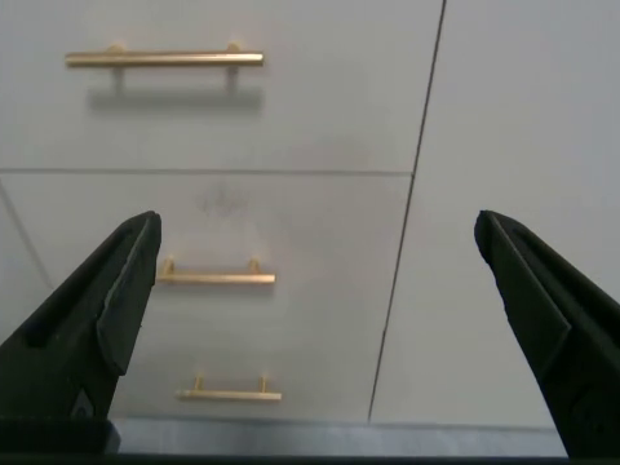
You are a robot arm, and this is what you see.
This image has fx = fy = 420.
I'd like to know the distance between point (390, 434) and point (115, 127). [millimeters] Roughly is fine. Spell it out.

Six hundred sixty-seven millimetres.

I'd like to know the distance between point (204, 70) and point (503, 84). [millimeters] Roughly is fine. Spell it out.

Two hundred sixty-one millimetres.

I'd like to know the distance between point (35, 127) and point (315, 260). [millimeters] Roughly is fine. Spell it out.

Three hundred twenty millimetres.

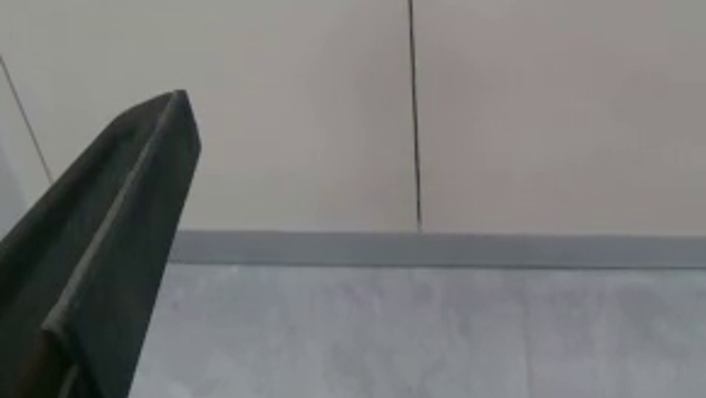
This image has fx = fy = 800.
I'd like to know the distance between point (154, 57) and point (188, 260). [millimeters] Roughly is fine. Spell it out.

Three hundred fifty-five millimetres.

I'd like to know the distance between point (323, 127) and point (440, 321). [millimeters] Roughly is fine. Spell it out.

Three hundred millimetres.

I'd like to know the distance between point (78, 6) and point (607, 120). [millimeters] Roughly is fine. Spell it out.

Five hundred thirty-two millimetres.

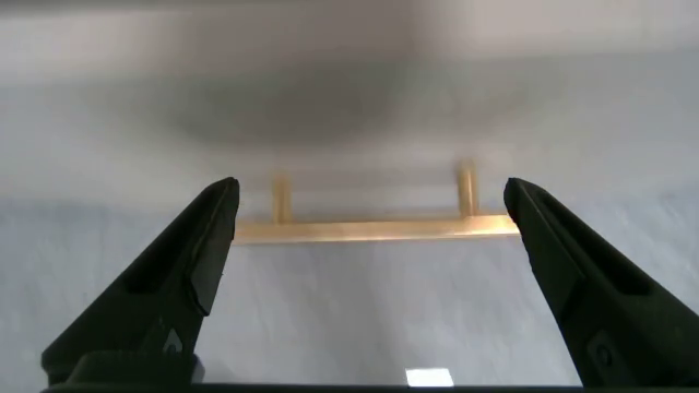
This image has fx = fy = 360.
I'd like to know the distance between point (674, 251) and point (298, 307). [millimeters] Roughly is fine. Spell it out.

Six hundred millimetres.

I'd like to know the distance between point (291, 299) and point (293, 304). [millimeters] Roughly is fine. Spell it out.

Five millimetres.

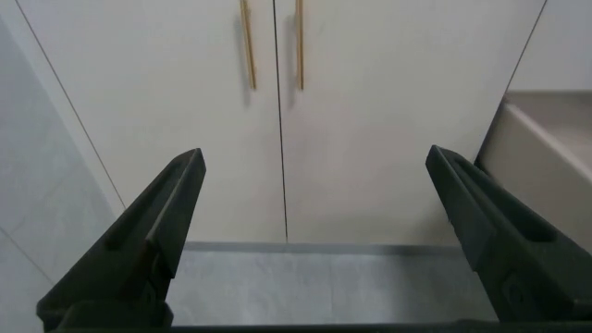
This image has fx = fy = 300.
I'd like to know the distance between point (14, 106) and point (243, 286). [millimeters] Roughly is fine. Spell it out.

Six hundred fifty-seven millimetres.

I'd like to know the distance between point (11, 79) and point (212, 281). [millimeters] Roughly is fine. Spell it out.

Six hundred fifty millimetres.

